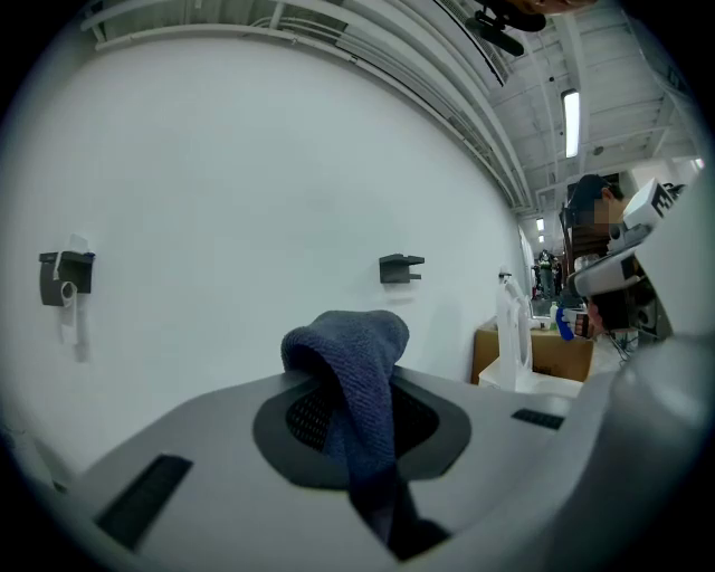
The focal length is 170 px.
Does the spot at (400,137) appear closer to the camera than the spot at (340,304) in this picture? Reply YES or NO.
NO.
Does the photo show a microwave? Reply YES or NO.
NO.
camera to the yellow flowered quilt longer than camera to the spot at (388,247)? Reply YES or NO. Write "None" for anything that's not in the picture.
None
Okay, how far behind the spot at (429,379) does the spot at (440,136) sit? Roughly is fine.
~43 inches.
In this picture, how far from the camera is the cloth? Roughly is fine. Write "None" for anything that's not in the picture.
~3 inches.
